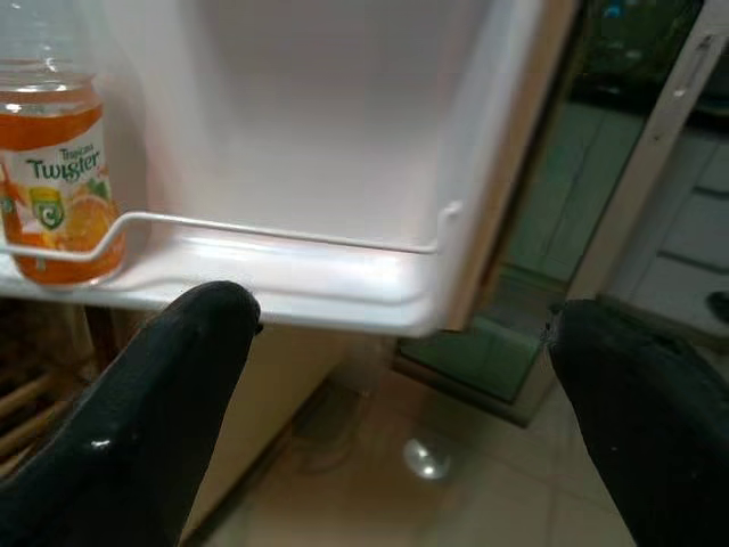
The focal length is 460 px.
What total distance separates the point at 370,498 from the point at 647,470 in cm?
90.8

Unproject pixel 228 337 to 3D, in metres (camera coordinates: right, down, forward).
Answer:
(-0.026, 0.013, 0.088)

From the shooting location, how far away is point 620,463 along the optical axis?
3.04 inches

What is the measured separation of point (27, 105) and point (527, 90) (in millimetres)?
236

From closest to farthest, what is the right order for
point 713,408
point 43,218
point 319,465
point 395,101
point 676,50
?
point 713,408 → point 43,218 → point 395,101 → point 676,50 → point 319,465

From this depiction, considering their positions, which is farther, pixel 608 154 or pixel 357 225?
pixel 608 154

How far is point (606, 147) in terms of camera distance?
84.4 cm

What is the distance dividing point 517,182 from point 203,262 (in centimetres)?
19.8

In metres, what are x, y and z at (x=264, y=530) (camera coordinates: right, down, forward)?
(-0.176, 0.470, 0.825)

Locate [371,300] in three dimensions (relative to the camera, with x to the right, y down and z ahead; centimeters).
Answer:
(0.6, 2.0, 29.0)

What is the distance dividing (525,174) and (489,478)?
2.753 ft

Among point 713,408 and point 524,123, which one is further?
point 524,123

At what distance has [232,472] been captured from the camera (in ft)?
2.612

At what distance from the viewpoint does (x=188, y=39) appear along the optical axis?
0.843ft

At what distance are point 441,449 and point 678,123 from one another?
29.71 inches

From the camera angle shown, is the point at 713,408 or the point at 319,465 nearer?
the point at 713,408

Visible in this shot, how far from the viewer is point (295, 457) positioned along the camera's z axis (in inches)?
35.94

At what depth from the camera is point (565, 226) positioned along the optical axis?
2.984ft

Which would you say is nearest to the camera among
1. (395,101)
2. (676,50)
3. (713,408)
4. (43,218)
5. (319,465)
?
(713,408)

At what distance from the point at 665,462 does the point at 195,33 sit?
283 mm

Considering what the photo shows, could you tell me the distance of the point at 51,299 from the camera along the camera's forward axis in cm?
26.6

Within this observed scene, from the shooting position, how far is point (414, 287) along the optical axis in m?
0.290

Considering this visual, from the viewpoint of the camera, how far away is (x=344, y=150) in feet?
0.964
